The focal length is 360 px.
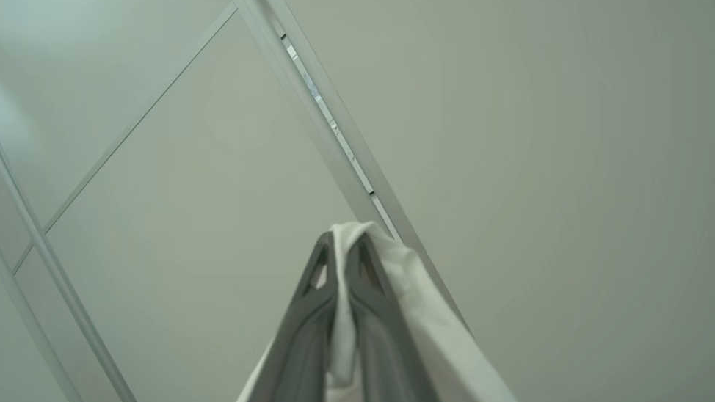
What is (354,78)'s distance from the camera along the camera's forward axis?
58.9cm

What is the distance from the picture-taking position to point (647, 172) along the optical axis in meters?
0.485

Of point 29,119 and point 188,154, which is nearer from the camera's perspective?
point 188,154

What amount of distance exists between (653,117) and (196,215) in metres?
0.724

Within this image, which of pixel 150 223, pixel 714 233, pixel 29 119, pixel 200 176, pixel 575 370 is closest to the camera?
pixel 714 233

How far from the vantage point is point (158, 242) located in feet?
2.346

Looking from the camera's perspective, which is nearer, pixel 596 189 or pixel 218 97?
pixel 596 189

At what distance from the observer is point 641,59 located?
1.543 ft

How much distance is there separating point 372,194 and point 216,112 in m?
0.312

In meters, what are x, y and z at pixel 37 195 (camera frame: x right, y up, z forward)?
(-0.796, 0.015, 0.832)

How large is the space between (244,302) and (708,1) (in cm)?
78.7

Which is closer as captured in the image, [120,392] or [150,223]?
[150,223]

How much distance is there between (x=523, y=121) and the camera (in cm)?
53.1

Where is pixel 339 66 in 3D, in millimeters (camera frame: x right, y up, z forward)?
(-29, 215, 586)

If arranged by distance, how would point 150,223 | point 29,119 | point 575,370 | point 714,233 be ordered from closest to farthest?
point 714,233
point 575,370
point 150,223
point 29,119

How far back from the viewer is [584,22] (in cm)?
48.7

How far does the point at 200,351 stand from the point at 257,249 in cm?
28.4

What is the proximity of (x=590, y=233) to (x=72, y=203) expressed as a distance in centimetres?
102.6

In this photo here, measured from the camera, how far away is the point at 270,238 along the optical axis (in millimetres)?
621

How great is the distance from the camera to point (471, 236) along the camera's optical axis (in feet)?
1.921

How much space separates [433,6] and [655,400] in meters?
0.649

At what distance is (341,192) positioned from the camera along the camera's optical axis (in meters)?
0.567

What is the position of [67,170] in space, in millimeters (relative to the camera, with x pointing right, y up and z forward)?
(-662, 70, 774)
